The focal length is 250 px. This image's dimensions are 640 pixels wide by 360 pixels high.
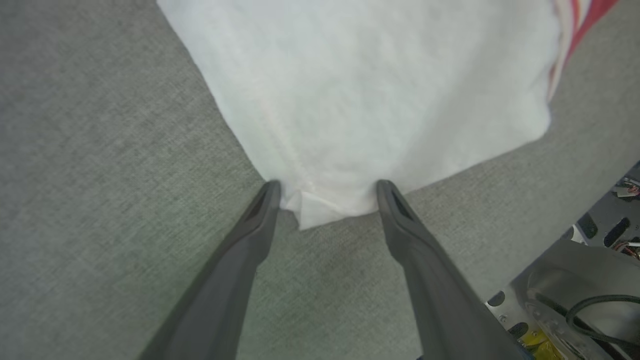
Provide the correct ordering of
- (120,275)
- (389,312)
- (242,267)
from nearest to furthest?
(242,267)
(120,275)
(389,312)

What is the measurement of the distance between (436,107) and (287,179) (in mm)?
69

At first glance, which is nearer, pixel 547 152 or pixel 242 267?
pixel 242 267

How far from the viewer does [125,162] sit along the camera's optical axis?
0.09m

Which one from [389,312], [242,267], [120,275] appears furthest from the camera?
[389,312]

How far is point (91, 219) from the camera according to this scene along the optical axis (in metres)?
0.09

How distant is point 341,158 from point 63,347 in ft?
0.47

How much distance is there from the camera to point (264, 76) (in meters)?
0.09

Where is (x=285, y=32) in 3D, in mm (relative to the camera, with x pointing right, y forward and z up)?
(-12, 86, 49)

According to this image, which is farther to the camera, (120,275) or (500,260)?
(500,260)

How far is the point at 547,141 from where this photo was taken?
0.11 meters

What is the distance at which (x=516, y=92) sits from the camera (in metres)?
0.10

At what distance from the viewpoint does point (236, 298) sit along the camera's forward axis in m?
0.07

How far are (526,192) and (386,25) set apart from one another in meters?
0.10

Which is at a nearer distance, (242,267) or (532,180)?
(242,267)

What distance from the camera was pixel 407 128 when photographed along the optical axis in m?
0.10

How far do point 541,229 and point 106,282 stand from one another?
0.20 meters

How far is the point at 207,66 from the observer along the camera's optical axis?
84mm

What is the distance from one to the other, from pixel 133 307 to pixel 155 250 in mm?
28

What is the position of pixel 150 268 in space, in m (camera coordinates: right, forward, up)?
(-0.067, 0.094, -0.039)

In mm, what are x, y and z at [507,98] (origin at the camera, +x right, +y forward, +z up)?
(81, 103, 32)

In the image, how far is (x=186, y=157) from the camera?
3.47 inches

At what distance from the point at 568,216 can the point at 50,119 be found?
0.23 metres
